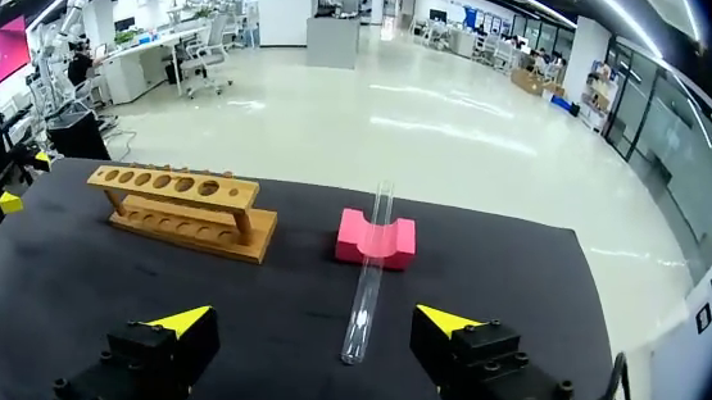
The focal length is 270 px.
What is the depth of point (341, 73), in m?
3.164
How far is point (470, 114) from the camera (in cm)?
259.6
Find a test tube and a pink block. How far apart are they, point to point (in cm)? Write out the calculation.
Test tube: pixel (359, 326), depth ≈ 23.6 cm
Pink block: pixel (394, 249), depth ≈ 26.3 cm
Gap in the image plane ≈ 7.9 cm
Depth gap = 26.3 - 23.6 = 2.7 cm
Total distance = √(gap in the image plane² + depth gap²) = √(7.9² + 2.7²) = 8.3 cm
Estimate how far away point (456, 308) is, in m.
0.249
